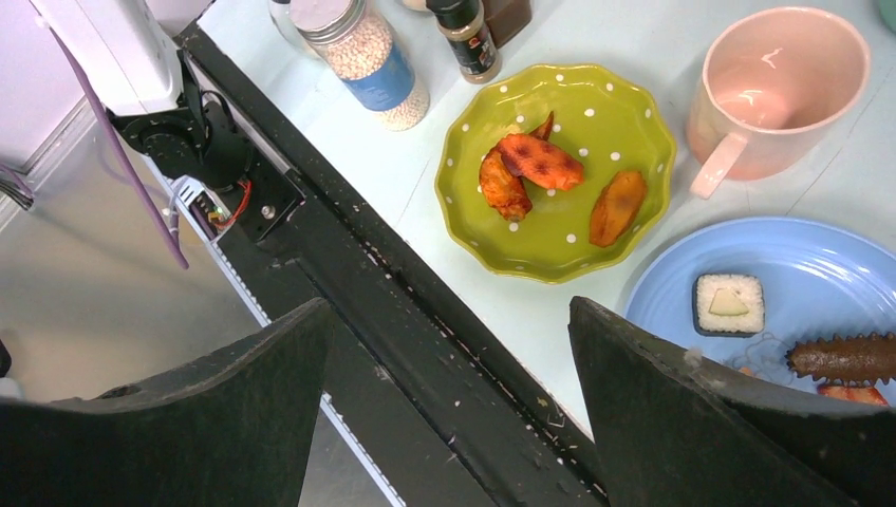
**If I want a cropped picture showing the small black-capped spice jar at pixel <477, 73> without the pink cup, should I cut from the right or left side?**
right

**Copying the photo's arrangement of the pink cup and the small black-capped spice jar at pixel <477, 73> onto a shelf, which side would the pink cup occupy, right or left?**
right

**With col = 1 - int(2 * x / width), which index would the blue plate at pixel <825, 274> get, column 1 or column 0?**
column 0

